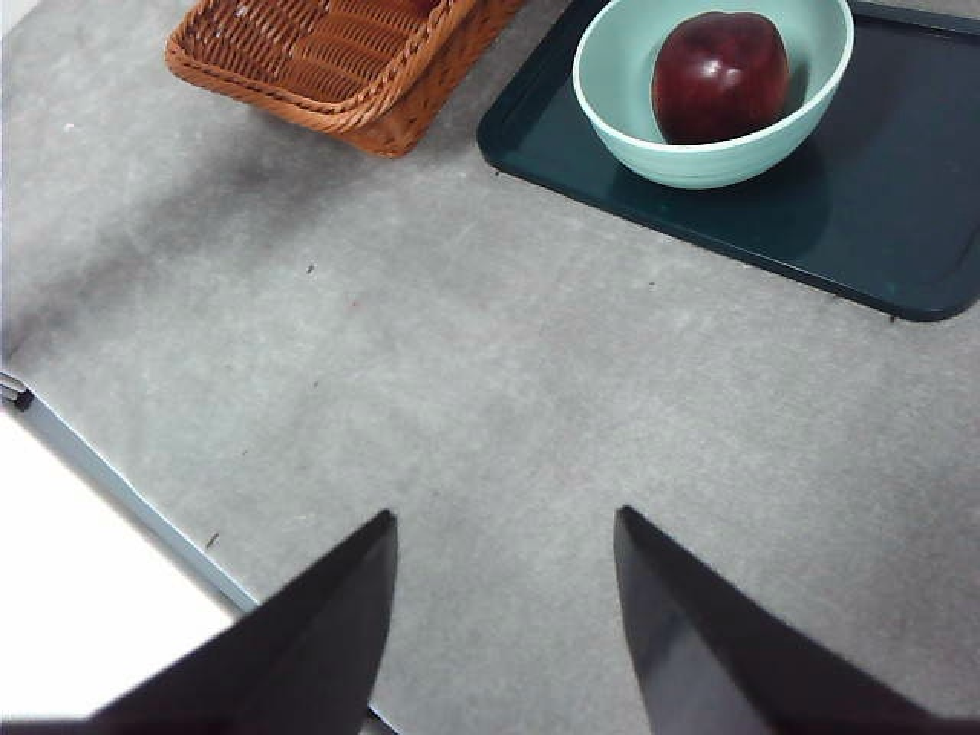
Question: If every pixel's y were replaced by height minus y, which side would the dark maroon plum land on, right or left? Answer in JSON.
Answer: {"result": "right"}

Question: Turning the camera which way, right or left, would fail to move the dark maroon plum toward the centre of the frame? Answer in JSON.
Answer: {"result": "left"}

